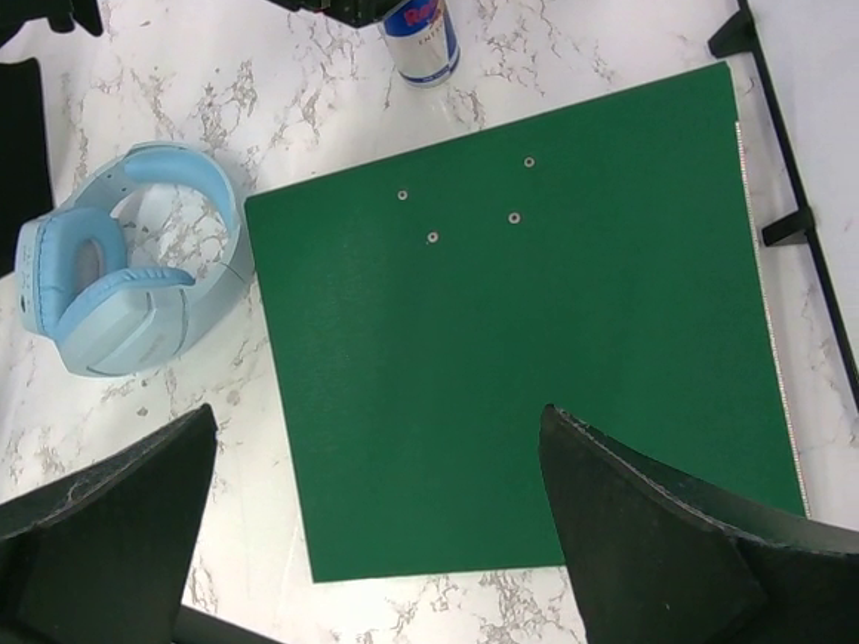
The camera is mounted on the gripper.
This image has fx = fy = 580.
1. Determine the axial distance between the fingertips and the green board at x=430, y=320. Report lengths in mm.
That'd be 179 mm.
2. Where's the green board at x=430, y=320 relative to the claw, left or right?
The green board at x=430, y=320? right.
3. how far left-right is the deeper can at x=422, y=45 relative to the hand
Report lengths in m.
Best guess: 0.034 m to the right.
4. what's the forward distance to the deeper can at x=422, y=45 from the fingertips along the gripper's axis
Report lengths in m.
Around 0.358 m forward.
